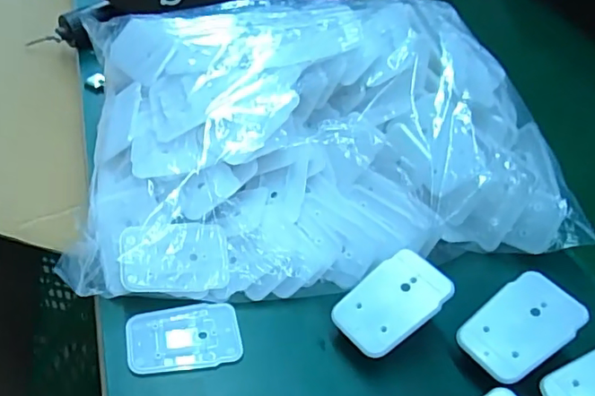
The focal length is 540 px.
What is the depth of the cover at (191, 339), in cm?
34.1
